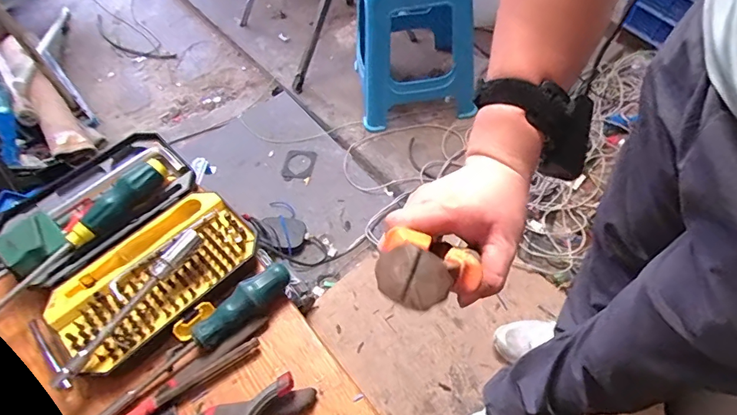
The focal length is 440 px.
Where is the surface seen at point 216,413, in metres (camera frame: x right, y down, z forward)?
(-0.121, 0.164, 0.350)

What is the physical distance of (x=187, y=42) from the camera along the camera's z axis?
2.29 meters

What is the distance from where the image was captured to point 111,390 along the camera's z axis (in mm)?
369

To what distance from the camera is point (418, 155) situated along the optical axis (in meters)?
1.44

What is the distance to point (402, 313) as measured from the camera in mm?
1164

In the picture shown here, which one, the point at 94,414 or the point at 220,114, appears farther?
the point at 220,114

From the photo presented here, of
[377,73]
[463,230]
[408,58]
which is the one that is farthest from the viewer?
[408,58]

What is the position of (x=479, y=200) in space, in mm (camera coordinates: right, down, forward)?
(78, -5, 306)

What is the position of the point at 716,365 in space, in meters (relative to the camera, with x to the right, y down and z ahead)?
(0.337, 0.153, 0.425)

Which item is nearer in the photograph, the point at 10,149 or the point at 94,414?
the point at 94,414

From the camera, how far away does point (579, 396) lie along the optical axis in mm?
703

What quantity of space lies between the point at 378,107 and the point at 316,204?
1.337 feet

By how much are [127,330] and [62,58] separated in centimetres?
219.8

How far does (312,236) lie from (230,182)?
37.2cm

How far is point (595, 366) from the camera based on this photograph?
601 mm

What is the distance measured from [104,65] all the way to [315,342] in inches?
92.06

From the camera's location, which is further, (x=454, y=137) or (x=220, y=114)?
(x=220, y=114)

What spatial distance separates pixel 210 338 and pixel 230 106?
5.408 ft

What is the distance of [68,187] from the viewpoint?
466 millimetres

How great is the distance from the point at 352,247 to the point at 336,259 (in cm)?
6.1

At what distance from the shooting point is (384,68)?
141.8cm

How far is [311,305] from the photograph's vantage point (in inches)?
46.49

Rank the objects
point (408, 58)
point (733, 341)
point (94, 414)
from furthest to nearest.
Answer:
1. point (408, 58)
2. point (733, 341)
3. point (94, 414)
